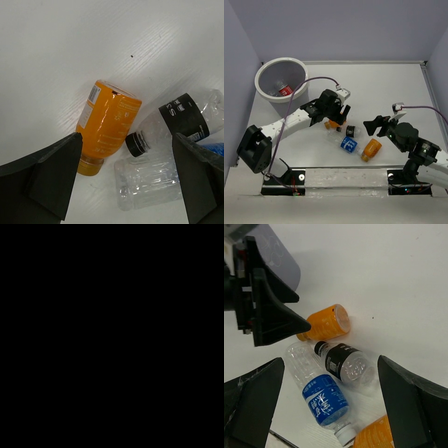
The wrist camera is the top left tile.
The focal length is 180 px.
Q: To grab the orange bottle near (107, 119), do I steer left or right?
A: left
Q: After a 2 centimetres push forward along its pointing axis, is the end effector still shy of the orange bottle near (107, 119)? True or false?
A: true
